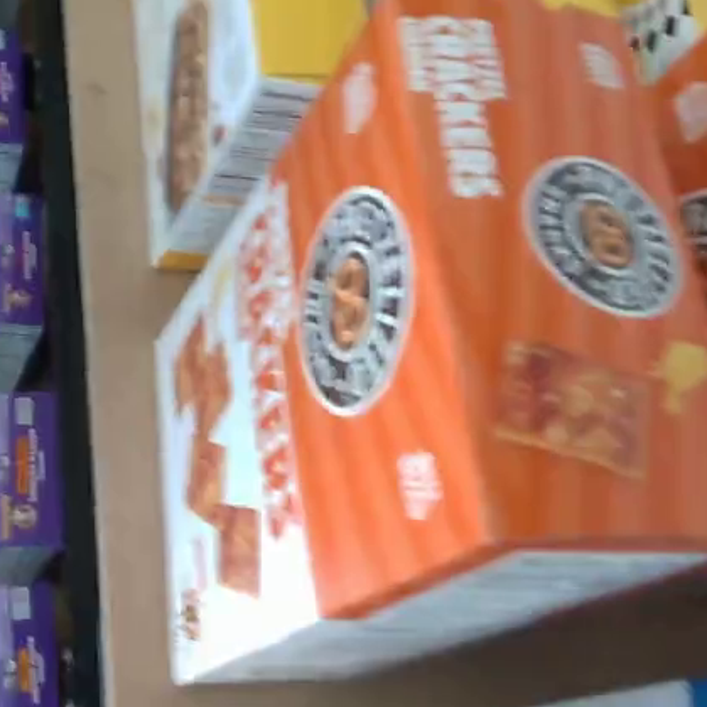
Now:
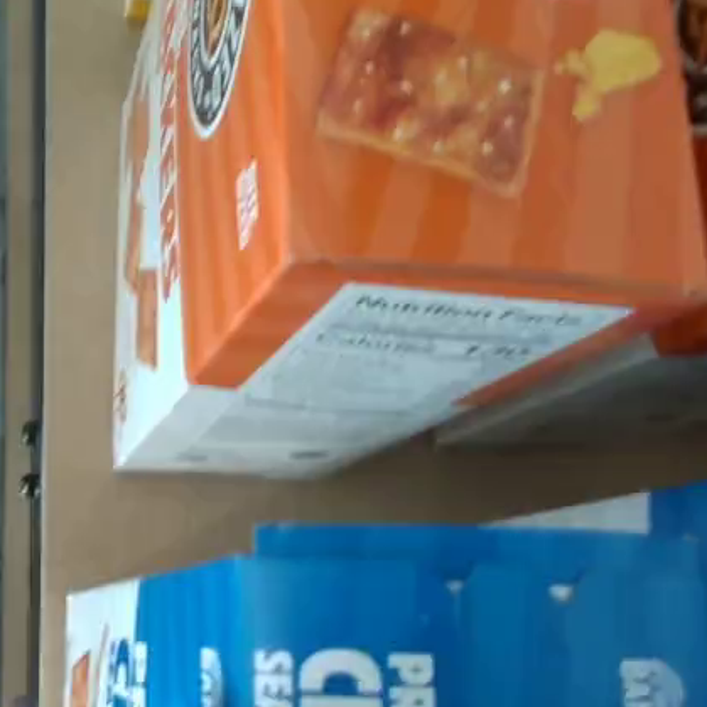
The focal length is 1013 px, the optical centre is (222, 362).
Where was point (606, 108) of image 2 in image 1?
[685, 404]
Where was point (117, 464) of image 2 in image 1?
[181, 680]
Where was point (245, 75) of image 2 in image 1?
[407, 382]
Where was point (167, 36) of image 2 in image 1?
[256, 313]
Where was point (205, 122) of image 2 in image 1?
[338, 402]
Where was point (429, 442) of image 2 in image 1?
hidden
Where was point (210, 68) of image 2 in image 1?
[343, 361]
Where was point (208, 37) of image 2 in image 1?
[337, 336]
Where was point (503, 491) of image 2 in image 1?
[517, 680]
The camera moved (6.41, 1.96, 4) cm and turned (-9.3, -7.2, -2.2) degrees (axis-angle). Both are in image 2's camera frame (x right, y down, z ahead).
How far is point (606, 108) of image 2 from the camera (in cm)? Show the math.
Match in image 1: (685, 404)
Lens distortion: small
Corrected for the turn = (685, 404) rotated by (9.3, 7.2, 2.2) degrees = (853, 258)
Shift in x = 853 − 606 = 247 px
Pixels from centre = 853 − 222 = 631 px
Depth = (focal length × move right − pixels from centre × move ahead) ÷ shift = (1013 × 6.41 − 631 × 4) ÷ 247 = (6493.33 − 2524) ÷ 247 = 3969.33 ÷ 247 = 16.1 cm
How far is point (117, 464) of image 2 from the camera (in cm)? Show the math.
Match in image 1: (181, 680)
Lens distortion: small
Corrected for the turn = (181, 680) rotated by (9.3, 7.2, 2.2) degrees = (299, 508)
Shift in x = 299 − 117 = 182 px
Pixels from centre = 299 − 222 = 77 px
Depth = (focal length × move right − pixels from centre × move ahead) ÷ shift = (1013 × 6.41 − 77 × 4) ÷ 182 = (6493.33 − 308) ÷ 182 = 6185.33 ÷ 182 = 34.0 cm
